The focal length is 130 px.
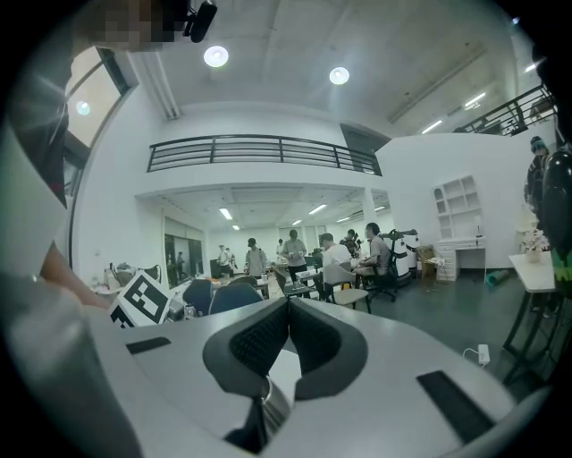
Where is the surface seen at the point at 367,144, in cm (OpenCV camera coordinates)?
(399.0, -427.6, 551.8)

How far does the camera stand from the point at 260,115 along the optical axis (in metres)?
3.235

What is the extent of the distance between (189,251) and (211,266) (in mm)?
1316

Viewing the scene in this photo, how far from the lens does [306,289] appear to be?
2.031 meters

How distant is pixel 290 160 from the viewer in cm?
311.6

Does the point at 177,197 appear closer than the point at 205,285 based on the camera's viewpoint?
No

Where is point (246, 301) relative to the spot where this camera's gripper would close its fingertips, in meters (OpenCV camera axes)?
(-0.354, 0.562, 0.955)

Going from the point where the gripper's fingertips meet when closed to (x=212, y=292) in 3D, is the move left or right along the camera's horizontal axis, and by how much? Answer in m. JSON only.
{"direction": "left", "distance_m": 0.844}

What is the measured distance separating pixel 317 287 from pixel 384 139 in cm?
689.1

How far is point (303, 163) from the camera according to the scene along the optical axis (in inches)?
126.07

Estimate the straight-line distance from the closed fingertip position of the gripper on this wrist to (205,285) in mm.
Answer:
1686

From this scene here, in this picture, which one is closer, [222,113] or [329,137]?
[222,113]

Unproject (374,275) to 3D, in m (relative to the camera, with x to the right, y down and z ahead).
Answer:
(1.588, 0.843, 2.151)

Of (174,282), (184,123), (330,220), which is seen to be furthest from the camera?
(330,220)

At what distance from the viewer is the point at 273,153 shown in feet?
9.830

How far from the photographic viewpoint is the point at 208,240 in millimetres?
5970

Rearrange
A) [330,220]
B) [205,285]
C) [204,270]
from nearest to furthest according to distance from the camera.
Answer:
[205,285], [204,270], [330,220]

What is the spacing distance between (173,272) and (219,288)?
428.5cm

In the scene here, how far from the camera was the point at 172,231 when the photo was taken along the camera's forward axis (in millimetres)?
3718

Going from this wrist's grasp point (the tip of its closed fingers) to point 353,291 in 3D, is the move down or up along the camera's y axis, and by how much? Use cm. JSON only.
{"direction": "down", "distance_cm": 75.5}

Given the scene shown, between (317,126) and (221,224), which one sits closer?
(317,126)

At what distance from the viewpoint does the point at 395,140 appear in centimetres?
296.4

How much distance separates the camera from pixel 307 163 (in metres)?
3.260

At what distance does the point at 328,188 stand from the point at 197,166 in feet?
10.062

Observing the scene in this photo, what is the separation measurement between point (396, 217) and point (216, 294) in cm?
454.7

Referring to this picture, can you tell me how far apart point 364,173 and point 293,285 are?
11.663 ft

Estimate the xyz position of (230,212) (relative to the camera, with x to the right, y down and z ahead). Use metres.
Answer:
(-1.928, -0.579, 4.271)
